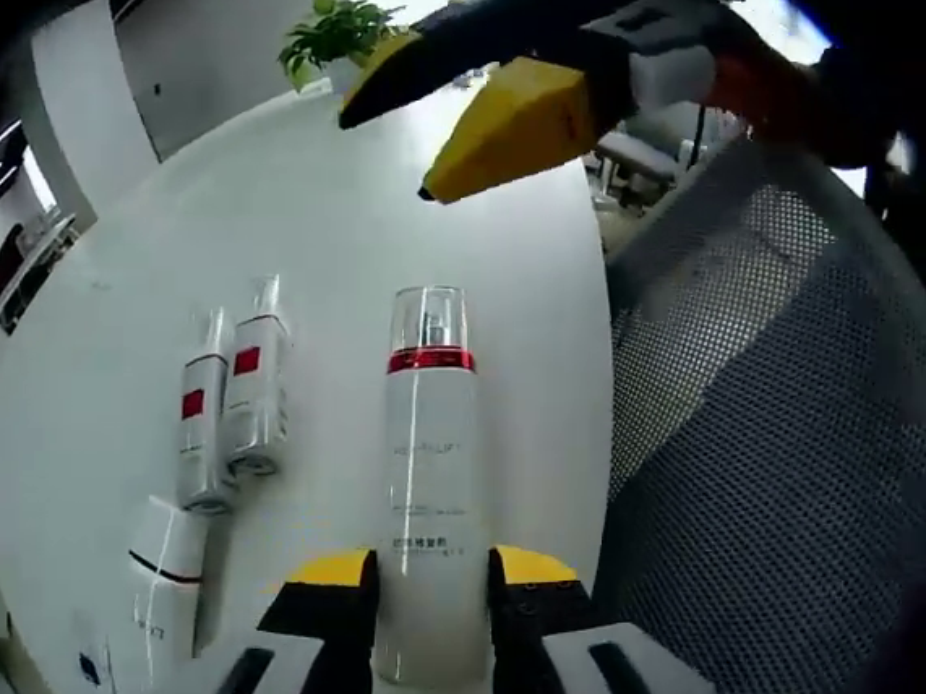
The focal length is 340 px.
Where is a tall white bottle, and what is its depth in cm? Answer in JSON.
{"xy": [432, 625], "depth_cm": 8.8}
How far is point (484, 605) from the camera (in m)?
0.093
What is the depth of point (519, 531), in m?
0.138
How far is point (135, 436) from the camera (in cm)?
17.3
